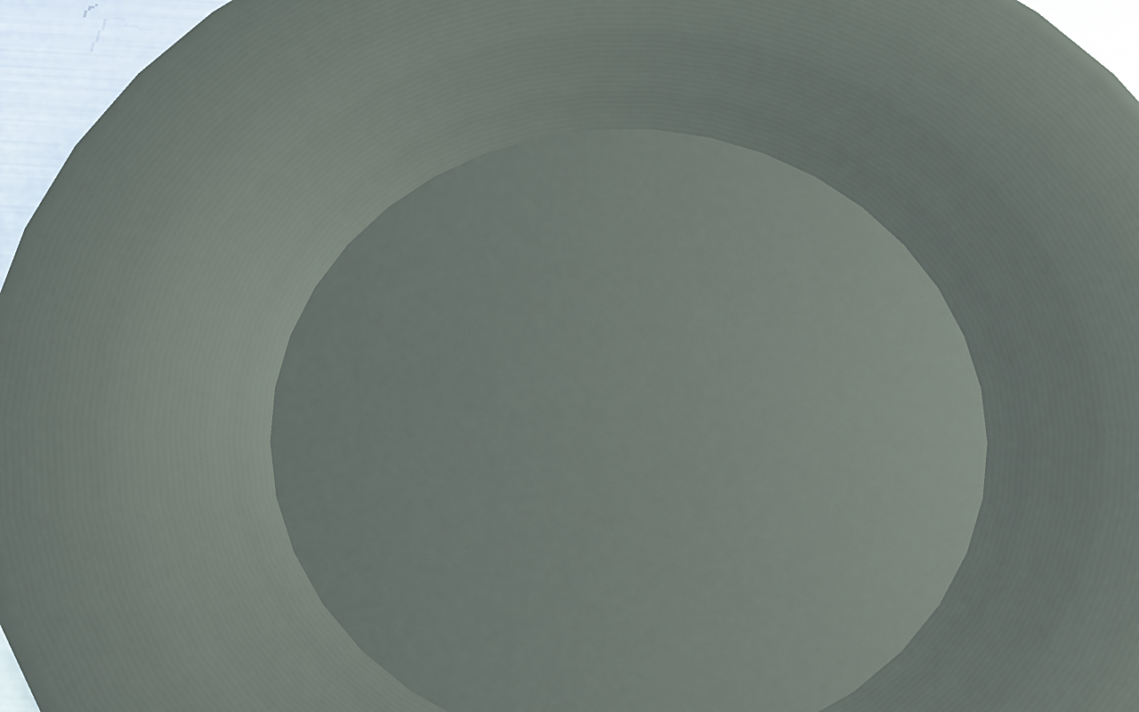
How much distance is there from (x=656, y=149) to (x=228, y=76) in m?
0.074

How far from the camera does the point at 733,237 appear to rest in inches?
13.40

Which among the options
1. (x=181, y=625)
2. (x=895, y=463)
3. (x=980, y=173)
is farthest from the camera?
(x=980, y=173)

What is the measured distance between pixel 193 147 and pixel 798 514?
118 millimetres

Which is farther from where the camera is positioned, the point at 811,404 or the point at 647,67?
the point at 647,67

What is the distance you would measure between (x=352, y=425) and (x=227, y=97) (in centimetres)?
6.3

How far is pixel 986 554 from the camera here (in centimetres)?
30.9

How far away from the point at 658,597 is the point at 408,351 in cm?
5.9

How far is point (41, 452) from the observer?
30.5 cm

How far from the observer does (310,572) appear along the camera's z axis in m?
0.309

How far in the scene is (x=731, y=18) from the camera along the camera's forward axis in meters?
0.354

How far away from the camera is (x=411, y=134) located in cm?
34.8

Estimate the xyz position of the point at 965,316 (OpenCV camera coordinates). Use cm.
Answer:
(6.5, -0.7, 33.1)

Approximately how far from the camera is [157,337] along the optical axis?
0.322 meters

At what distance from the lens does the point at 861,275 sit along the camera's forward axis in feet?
1.103

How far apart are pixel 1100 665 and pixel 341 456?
120 mm

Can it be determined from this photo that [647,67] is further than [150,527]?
Yes

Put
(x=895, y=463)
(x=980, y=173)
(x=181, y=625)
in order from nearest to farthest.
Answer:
(x=181, y=625) < (x=895, y=463) < (x=980, y=173)

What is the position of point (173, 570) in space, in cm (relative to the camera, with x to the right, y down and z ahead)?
(-5.9, 3.2, 30.1)

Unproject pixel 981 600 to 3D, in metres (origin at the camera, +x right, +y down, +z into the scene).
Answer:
(0.062, 0.037, 0.304)

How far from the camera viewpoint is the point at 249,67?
0.344 metres
